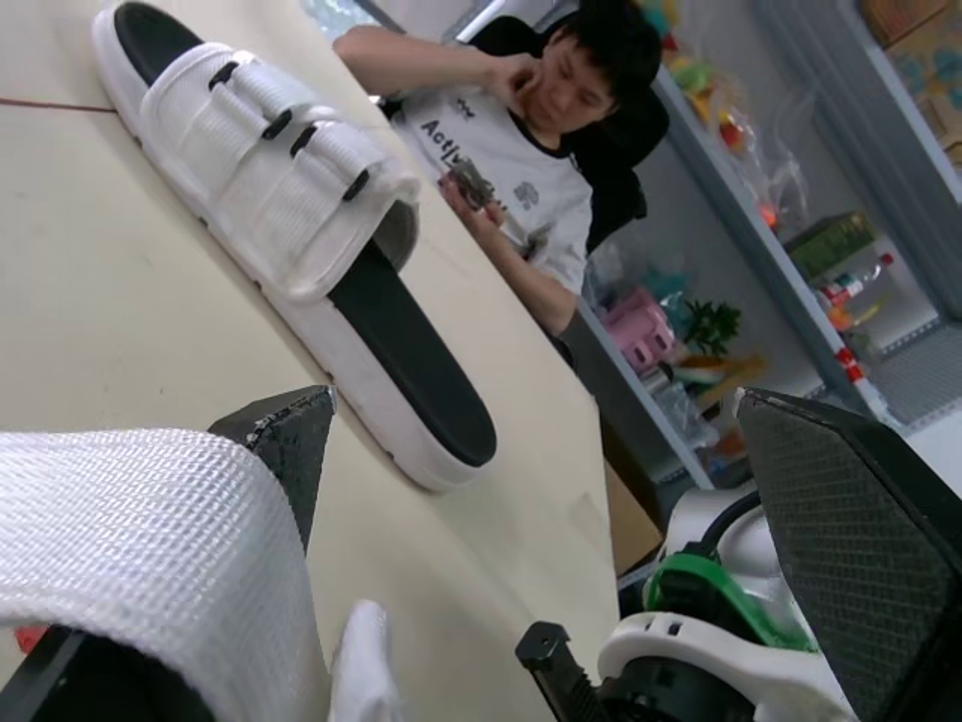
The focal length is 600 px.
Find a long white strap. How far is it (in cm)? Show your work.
Pixel: (148, 540)
Opposite edges: (162, 430), (162, 662)
Size in pixels = 662 - 430 = 232 px
Physical size: about 2.3 cm
Distance = focal length * physical size / size in pixels = 600 * 2.3 / 232 = 5.9 cm
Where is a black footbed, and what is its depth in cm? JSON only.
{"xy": [372, 297], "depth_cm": 28.8}
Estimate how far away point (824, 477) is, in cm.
7.8
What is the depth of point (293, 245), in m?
0.249
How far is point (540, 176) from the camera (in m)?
1.119
